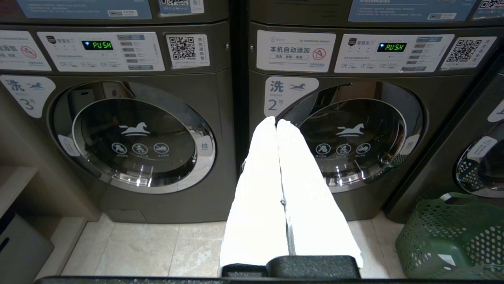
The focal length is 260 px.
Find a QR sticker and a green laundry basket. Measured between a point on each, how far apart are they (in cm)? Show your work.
QR sticker: pixel (188, 45), depth ≈ 65.8 cm
Green laundry basket: pixel (450, 239), depth ≈ 125.8 cm
Gap across the image ≈ 134.3 cm
Depth gap = 125.8 − 65.8 = 60.0 cm
Total distance = √(gap across the image² + depth gap²) = √(134.3² + 60.0²) = 147.1 cm
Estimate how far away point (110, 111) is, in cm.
81.2
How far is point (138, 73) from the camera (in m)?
0.698
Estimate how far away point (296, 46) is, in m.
0.655
